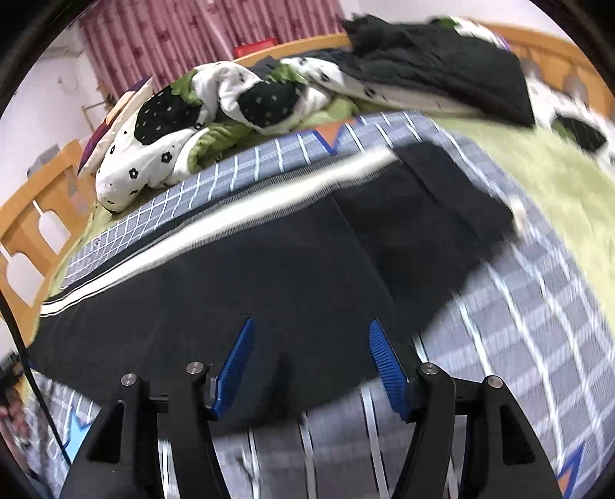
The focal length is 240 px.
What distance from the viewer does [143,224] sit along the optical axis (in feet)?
1.297

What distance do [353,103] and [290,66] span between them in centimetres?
17.6

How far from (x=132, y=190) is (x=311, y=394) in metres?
0.609

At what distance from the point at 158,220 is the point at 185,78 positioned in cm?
33.8

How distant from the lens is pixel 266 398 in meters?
0.118

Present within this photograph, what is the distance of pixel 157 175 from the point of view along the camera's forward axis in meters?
0.434

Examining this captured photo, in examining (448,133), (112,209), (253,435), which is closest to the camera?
(253,435)

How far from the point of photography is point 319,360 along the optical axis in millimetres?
124

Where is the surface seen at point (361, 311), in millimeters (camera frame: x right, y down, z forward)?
(29, 29, 134)

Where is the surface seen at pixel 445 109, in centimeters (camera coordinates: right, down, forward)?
(30.5, -34.7, 39.6)

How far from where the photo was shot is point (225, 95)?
358 mm

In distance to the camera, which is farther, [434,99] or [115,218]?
[115,218]

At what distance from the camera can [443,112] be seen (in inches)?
15.82

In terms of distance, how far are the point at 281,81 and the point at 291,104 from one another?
0.061 m

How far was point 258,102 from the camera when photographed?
38.4cm

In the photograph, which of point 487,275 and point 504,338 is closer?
point 504,338

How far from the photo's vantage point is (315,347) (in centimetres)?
12.8
